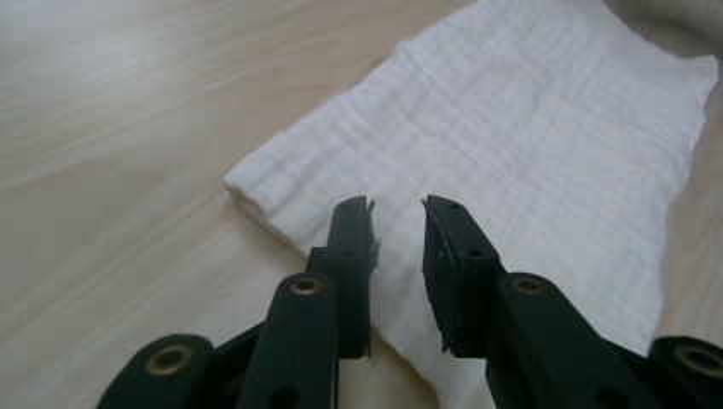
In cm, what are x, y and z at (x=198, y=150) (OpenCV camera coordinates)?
(-6.0, -2.0, 13.5)

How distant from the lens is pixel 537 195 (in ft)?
0.518

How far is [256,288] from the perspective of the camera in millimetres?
113

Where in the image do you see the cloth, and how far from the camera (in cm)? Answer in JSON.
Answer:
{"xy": [531, 144], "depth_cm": 17.5}

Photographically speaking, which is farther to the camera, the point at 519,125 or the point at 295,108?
the point at 519,125

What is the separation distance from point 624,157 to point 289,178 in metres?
0.164

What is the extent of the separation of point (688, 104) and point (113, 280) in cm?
29.2

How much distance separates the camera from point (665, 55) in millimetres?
246

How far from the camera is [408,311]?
0.098 meters

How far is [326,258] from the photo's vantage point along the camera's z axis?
0.077 meters

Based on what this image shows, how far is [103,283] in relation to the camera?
0.345 ft

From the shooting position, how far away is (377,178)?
0.448 ft

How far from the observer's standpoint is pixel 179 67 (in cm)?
15.5

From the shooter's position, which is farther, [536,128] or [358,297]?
[536,128]

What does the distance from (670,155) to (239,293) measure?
212 millimetres

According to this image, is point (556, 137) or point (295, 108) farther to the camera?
point (556, 137)

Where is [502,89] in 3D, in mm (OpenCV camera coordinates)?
(73, -60, 192)

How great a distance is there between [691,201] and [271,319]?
205mm
